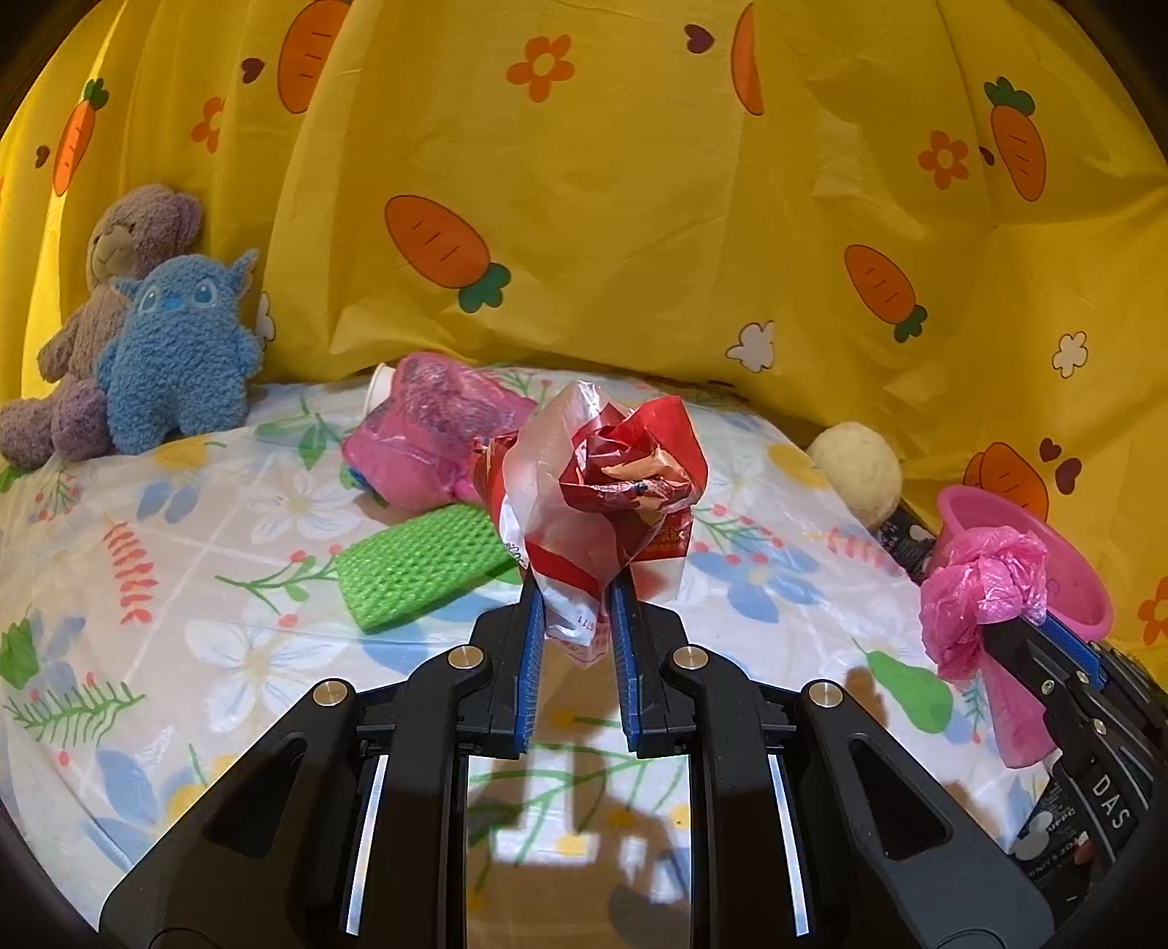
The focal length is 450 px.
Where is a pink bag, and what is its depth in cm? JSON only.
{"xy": [411, 450], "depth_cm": 25.7}
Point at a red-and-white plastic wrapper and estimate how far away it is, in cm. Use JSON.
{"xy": [593, 489], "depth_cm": 9.6}
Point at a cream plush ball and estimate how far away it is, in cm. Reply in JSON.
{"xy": [849, 452], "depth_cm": 46.2}
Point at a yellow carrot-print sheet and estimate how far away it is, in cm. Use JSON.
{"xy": [902, 219], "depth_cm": 40.5}
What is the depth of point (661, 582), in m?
0.12
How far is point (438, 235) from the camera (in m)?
0.42
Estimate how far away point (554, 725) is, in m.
0.18
